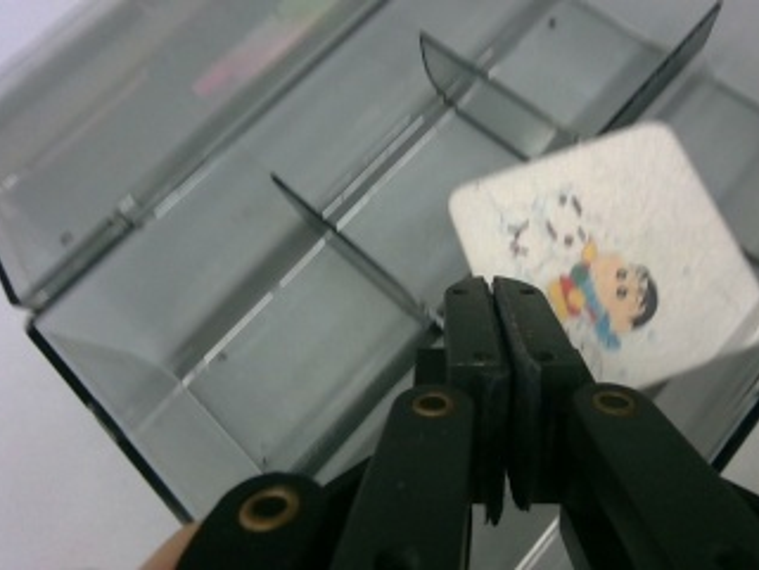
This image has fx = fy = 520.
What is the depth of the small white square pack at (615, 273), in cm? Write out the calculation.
Physical span ≈ 5.8 cm
Opposite edges: (568, 150), (656, 380)
Span in pixels = √((656 − 568)² + (380 − 150)²) = 246 px
Depth = focal length × physical span ÷ span in pixels = 520 × 5.8 ÷ 246 = 12.3 cm
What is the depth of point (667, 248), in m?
0.12
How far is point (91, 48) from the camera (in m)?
0.19
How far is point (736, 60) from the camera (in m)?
0.17
